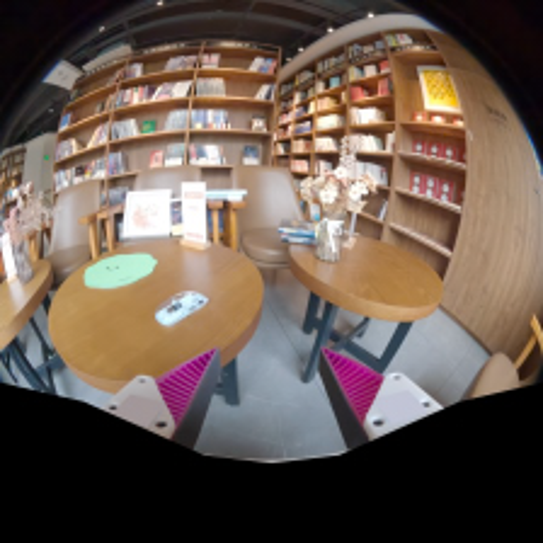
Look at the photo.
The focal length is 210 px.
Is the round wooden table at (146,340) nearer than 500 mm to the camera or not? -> yes
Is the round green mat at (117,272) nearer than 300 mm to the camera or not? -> no
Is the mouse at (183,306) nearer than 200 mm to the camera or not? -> no
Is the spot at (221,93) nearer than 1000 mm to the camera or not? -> no
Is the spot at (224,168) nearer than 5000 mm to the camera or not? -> yes
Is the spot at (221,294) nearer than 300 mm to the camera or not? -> no
